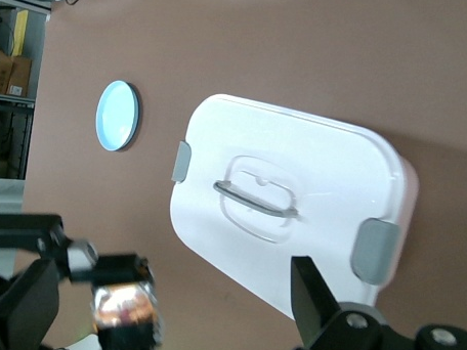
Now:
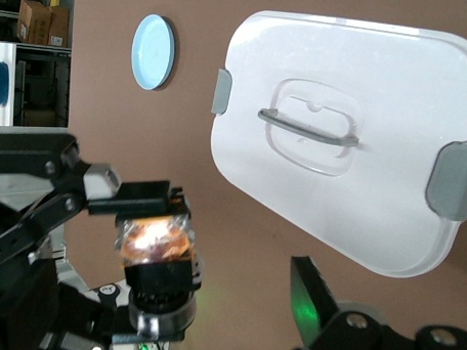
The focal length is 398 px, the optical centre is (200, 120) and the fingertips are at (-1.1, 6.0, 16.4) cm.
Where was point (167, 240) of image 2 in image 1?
[134, 304]
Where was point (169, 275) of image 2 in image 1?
[134, 335]
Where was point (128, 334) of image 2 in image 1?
out of view
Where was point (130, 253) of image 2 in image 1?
[103, 315]
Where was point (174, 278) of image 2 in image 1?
[138, 338]
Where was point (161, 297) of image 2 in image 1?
out of view
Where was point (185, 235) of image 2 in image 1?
[149, 300]
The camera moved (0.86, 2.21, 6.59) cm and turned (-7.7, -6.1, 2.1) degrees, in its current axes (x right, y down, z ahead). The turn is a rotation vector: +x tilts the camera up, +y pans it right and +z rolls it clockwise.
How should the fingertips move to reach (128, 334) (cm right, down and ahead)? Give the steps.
Same point in image 1: out of view, so can't triangulate
Depth ≈ 18.3 cm
Right of the camera = (x - centre x) × depth / focal length = (128 - 200) × 18.3 / 398 = -3.3 cm
Down from the camera = (y - centre y) × depth / focal length = (334 - 120) × 18.3 / 398 = 9.8 cm
From the fingertips = (right, down, depth) - fingertips = (-3.3, 9.8, 18.3) - (-1.1, 6.0, 16.4) = (-2.2, 3.8, 1.9) cm
Is that point where the fingertips would close? no
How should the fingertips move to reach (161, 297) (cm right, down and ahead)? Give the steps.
Same point in image 1: out of view, so can't triangulate
Depth ≈ 16.8 cm
Right of the camera = (x - centre x) × depth / focal length = (161 - 200) × 16.8 / 398 = -1.6 cm
Down from the camera = (y - centre y) × depth / focal length = (297 - 120) × 16.8 / 398 = 7.5 cm
From the fingertips = (right, down, depth) - fingertips = (-1.6, 7.5, 16.8) - (-1.1, 6.0, 16.4) = (-0.5, 1.5, 0.4) cm
Is that point where the fingertips would close? maybe
